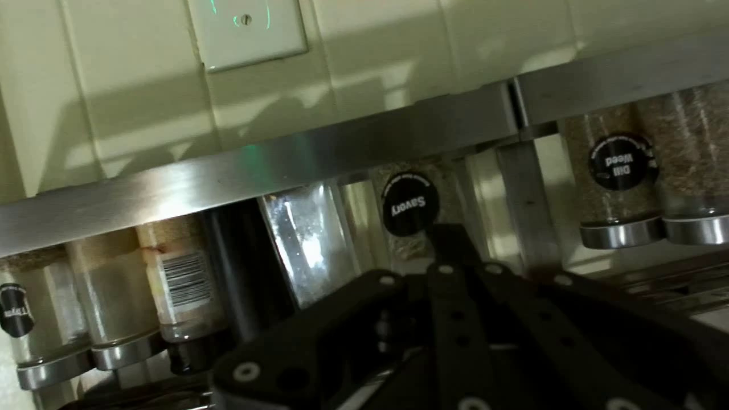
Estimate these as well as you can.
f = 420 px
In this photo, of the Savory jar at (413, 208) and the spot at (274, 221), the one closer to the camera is the Savory jar at (413, 208).
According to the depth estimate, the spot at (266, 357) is eighty-nine millimetres from the camera.
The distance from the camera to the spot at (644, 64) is one hundred ninety-one millimetres.
